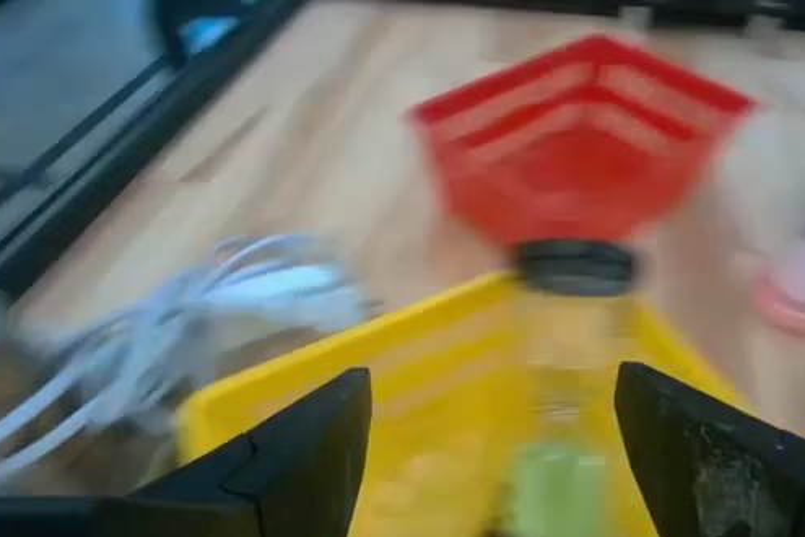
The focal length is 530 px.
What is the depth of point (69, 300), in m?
0.263
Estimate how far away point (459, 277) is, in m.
0.271
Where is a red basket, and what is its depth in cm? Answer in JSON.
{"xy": [570, 140], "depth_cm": 34.6}
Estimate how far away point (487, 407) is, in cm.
22.0
